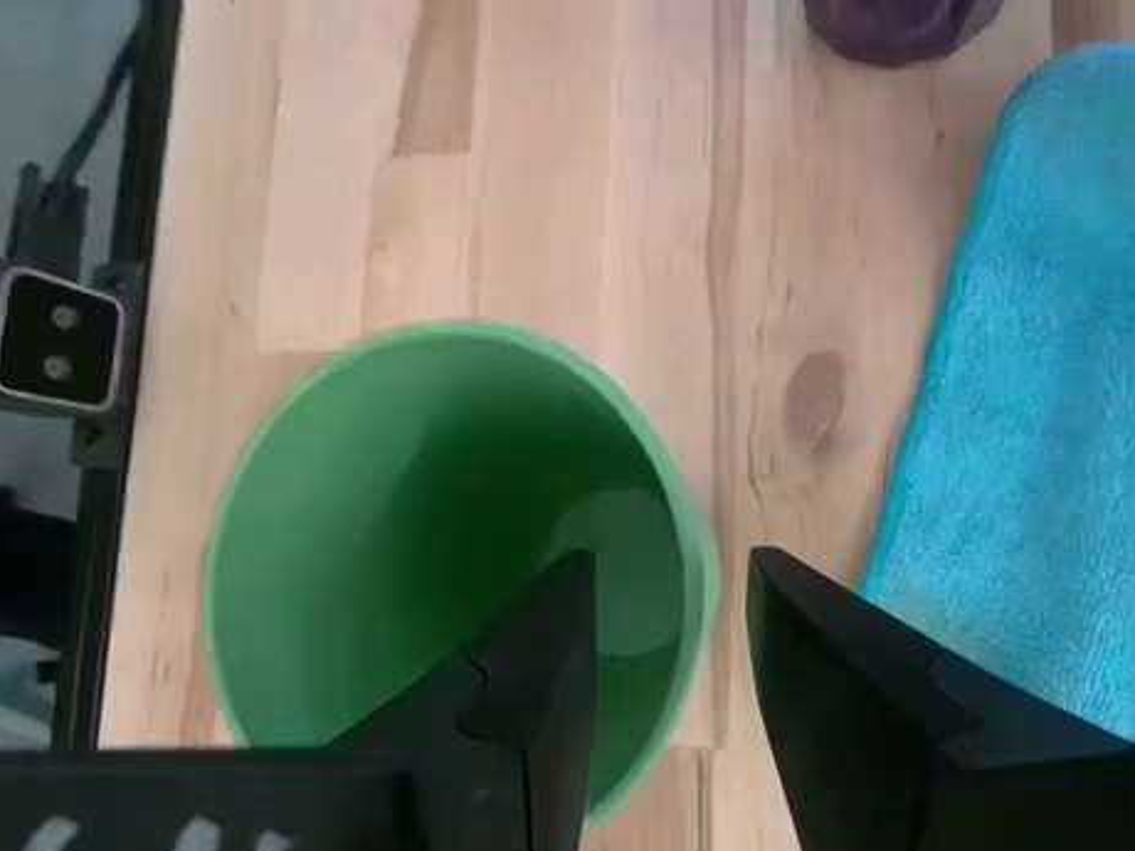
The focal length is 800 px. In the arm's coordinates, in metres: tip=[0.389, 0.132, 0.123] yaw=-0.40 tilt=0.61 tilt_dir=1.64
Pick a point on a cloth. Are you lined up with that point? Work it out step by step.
Cloth: at (1128, 531)
Spot straight below the gripper: (775, 585)
Gap right in the picture ≈ 0.089 m
Gap up in the picture ≈ 0.014 m
Picture right, in the arm's axes = (cos(yaw), sin(yaw)) = (cos(-0.40), sin(-0.40)) = (0.921, -0.389)
Picture up, in the arm's axes = (-sin(yaw), cos(yaw)) = (0.389, 0.921)
Move = gap right × picture right + gap up × picture up = 0.089 × (0.921, -0.389) + 0.014 × (0.389, 0.921) = (0.087, -0.022) m
Goal = tip + move = (0.389, 0.132) + (0.087, -0.022) = (0.476, 0.110) m
Length of the move = √(0.087² + (-0.022)²) = 0.090 m
Lined up (within 0.02 m)? 0.090 ≥ 0.02, so no
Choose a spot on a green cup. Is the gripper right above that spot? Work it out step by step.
Green cup: at (455, 457)
Spot straight below the gripper: (775, 585)
Gap right in the picture ≈ -0.064 m
Gap up in the picture ≈ 0.027 m
Picture right, in the arm's axes = (cos(yaw), sin(yaw)) = (cos(-0.40), sin(-0.40)) = (0.921, -0.389)
Picture up, in the arm's axes = (-sin(yaw), cos(yaw)) = (0.389, 0.921)
Move = gap right × picture right + gap up × picture up = -0.064 × (0.921, -0.389) + 0.027 × (0.389, 0.921) = (-0.048, 0.050) m
Goal = tip + move = (0.389, 0.132) + (-0.048, 0.050) = (0.341, 0.182) m
Length of the move = √((-0.048)² + 0.050²) = 0.069 m
Lined up (within 0.02 m)? 0.069 ≥ 0.02, so no
